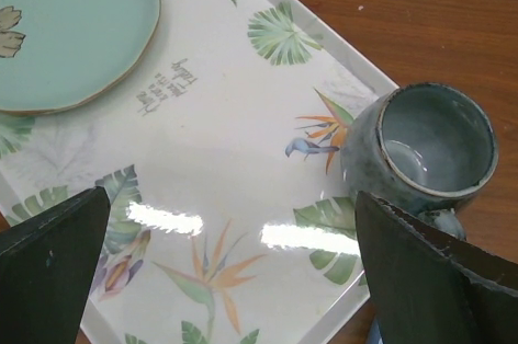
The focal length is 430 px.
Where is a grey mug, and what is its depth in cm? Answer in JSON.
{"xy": [420, 149], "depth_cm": 34.4}
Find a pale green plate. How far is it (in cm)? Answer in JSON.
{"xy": [53, 19], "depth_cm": 39.4}
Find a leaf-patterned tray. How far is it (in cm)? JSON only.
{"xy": [228, 273], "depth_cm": 31.5}
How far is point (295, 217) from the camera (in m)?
0.333
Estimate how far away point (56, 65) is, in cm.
37.3
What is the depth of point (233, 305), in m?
0.306
